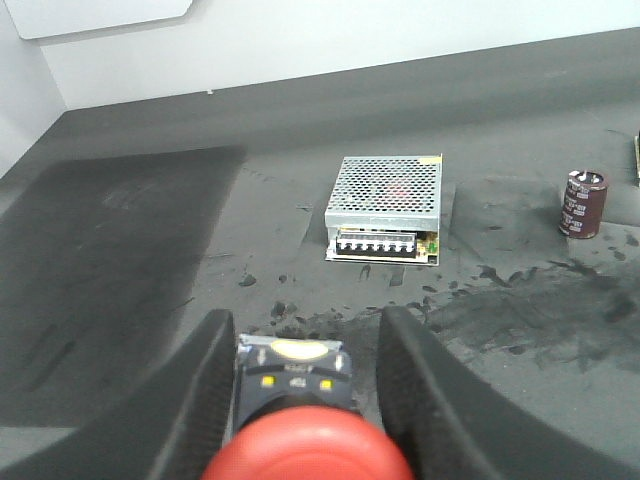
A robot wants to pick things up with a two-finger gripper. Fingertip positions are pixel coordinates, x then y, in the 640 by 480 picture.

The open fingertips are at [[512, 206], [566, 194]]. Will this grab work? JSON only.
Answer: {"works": false, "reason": "slips"}

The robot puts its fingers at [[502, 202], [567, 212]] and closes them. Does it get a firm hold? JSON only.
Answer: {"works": false, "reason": "finger_hits_object"}

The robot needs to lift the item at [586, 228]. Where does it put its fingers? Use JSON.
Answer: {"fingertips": [[548, 204], [617, 215]]}

